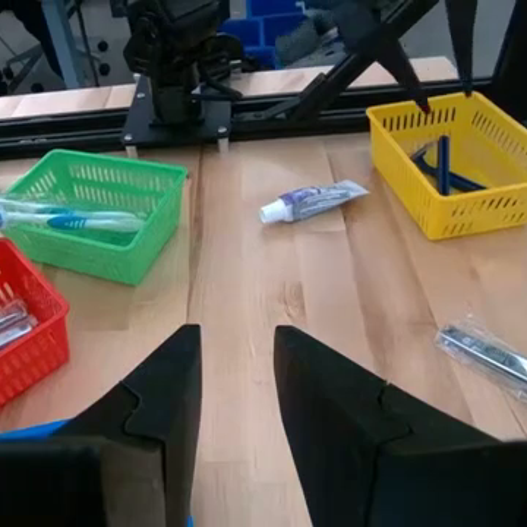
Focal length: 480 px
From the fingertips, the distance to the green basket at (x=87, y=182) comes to 16 inches.
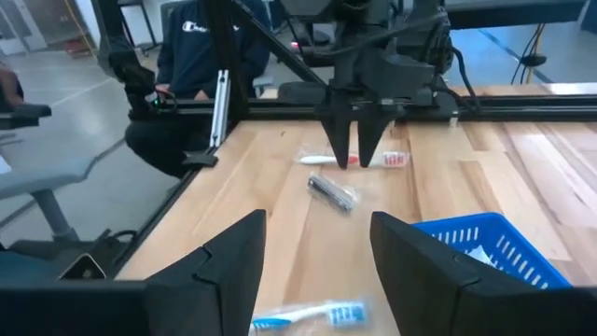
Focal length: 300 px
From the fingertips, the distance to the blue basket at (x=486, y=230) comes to 9 inches.
